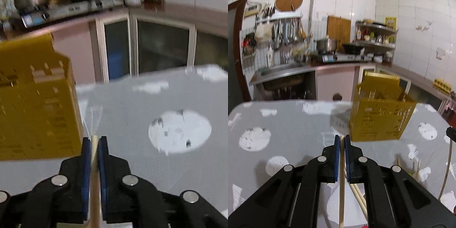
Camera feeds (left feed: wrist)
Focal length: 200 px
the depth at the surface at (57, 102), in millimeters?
227 millimeters

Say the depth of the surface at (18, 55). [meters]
0.253 meters

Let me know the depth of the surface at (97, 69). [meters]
1.470 meters

